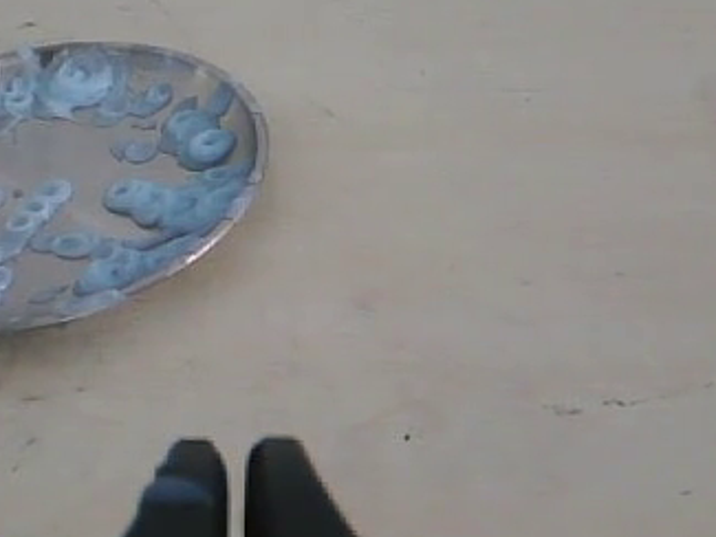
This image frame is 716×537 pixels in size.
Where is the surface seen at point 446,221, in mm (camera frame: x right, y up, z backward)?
(33, 18, -418)

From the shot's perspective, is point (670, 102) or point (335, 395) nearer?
point (335, 395)

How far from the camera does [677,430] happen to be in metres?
0.337

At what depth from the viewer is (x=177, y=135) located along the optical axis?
0.465 meters

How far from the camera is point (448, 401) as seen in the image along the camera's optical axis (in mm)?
349

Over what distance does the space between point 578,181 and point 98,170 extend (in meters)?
0.197

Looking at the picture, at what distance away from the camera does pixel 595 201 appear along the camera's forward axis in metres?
0.423

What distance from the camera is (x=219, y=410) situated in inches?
13.76

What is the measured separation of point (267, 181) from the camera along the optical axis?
444 mm

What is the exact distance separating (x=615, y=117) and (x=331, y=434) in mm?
204

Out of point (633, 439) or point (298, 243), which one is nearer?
point (633, 439)

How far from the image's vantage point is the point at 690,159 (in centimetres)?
43.8

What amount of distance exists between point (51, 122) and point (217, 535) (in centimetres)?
42.0

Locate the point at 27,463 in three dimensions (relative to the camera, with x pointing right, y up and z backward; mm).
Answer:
(-104, -61, -336)

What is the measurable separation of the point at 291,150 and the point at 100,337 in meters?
0.128

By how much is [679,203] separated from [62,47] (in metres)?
0.285

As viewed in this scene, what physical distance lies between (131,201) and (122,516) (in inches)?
6.07

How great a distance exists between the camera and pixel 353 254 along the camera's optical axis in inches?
15.99

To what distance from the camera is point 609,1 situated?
542mm

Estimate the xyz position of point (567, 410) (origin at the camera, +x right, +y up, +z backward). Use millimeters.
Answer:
(63, -43, -344)

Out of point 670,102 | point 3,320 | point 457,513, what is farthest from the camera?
point 670,102

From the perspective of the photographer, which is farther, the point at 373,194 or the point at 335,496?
the point at 373,194

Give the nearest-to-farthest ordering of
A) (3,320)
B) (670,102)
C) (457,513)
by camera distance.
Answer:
1. (457,513)
2. (3,320)
3. (670,102)
